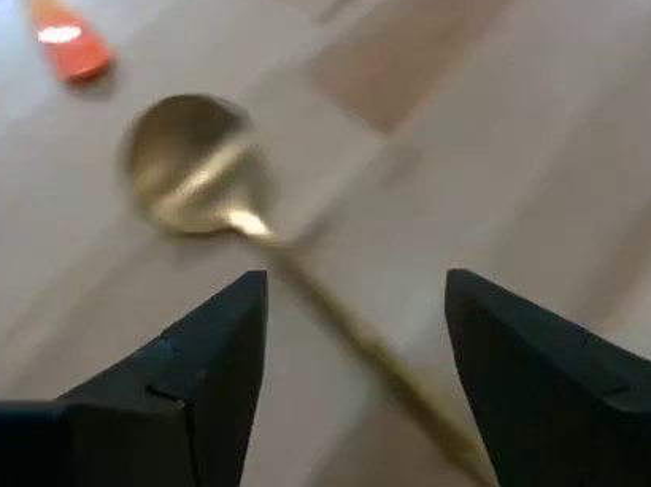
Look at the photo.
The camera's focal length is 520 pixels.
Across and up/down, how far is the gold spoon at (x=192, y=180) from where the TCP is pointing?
Left: 4.6 cm, then up: 1.1 cm
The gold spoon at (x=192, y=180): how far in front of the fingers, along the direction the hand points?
Roughly 4.9 cm
